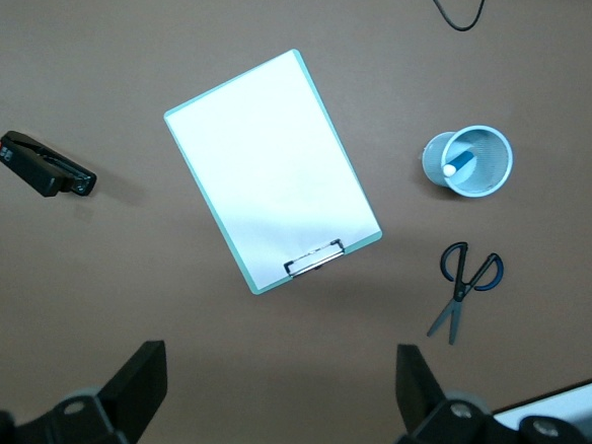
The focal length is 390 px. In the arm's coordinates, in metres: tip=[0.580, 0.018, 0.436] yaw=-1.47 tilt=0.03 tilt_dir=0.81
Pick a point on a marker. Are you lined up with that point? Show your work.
Marker: pixel (451, 167)
Going straight down, the gripper lands at: (306, 223)
Error right in the image ≈ 0.178 m
Error up in the image ≈ 0.080 m
Image right, in the arm's axes = (cos(yaw), sin(yaw)) = (cos(-1.47), sin(-1.47)) = (0.101, -0.995)
Image up, in the arm's axes = (-sin(yaw), cos(yaw)) = (0.995, 0.101)
Move = error right × image right + error up × image up = 0.178 × (0.101, -0.995) + 0.080 × (0.995, 0.101) = (0.098, -0.169) m
Goal = tip + move = (0.580, 0.018) + (0.098, -0.169) = (0.678, -0.151) m
Length of the move = √(0.098² + (-0.169)²) = 0.195 m
Lined up (within 0.02 m)? 0.195 ≥ 0.02, so no
